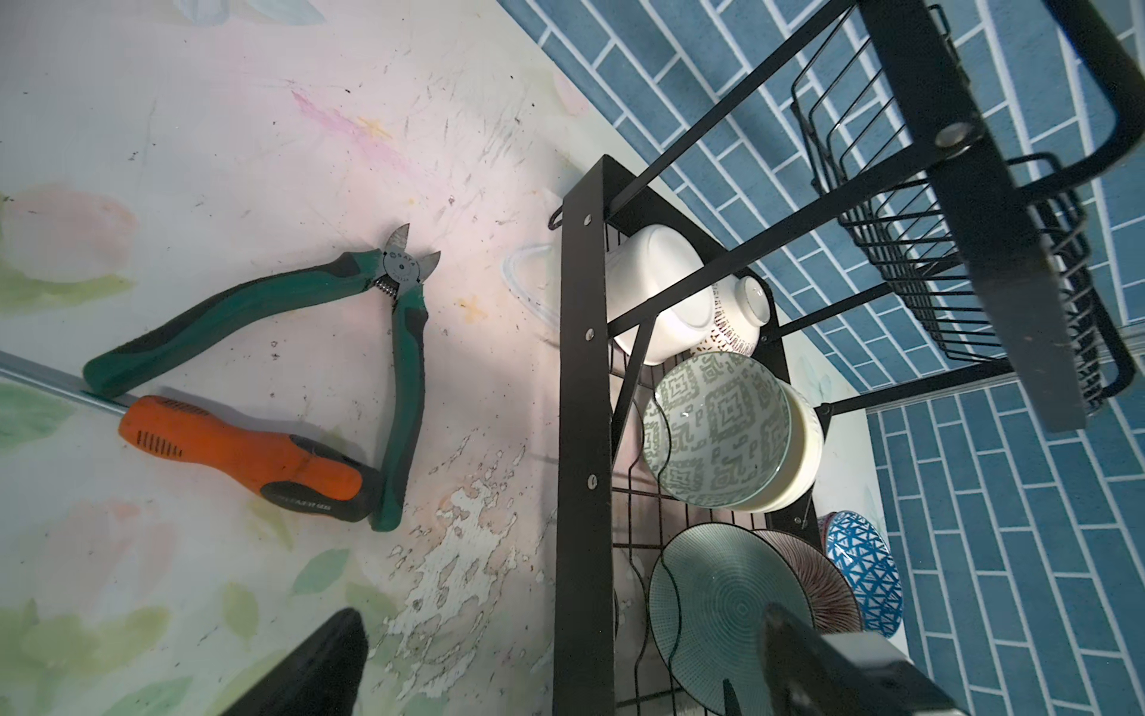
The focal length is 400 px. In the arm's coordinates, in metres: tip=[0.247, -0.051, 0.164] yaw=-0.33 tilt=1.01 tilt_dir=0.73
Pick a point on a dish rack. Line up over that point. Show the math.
Dish rack: at (964, 222)
Going straight down, the gripper lands at: (365, 589)
Error right in the picture ≈ 0.112 m
Error up in the picture ≈ 0.112 m
Picture right, in the arm's axes = (cos(yaw), sin(yaw)) = (cos(-0.33), sin(-0.33)) = (0.946, -0.324)
Picture up, in the arm's axes = (-sin(yaw), cos(yaw)) = (0.324, 0.946)
Move = error right · picture right + error up · picture up = 0.112 · (0.946, -0.324) + 0.112 · (0.324, 0.946) = (0.142, 0.070) m
Target = tip + move = (0.247, -0.051) + (0.142, 0.070) = (0.389, 0.019) m
Distance to move = √(0.142² + 0.070²) = 0.158 m
Lined up already (within 0.02 m)? 0.158 ≥ 0.02, so no
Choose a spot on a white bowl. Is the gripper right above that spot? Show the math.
White bowl: at (653, 259)
Going straight down, the gripper lands at: (365, 589)
Error right in the picture ≈ 0.160 m
Error up in the picture ≈ 0.218 m
Picture right, in the arm's axes = (cos(yaw), sin(yaw)) = (cos(-0.33), sin(-0.33)) = (0.946, -0.324)
Picture up, in the arm's axes = (-sin(yaw), cos(yaw)) = (0.324, 0.946)
Move = error right · picture right + error up · picture up = 0.160 · (0.946, -0.324) + 0.218 · (0.324, 0.946) = (0.222, 0.154) m
Target = tip + move = (0.247, -0.051) + (0.222, 0.154) = (0.469, 0.103) m
Distance to move = √(0.222² + 0.154²) = 0.270 m
Lined up (within 0.02 m)? 0.270 ≥ 0.02, so no
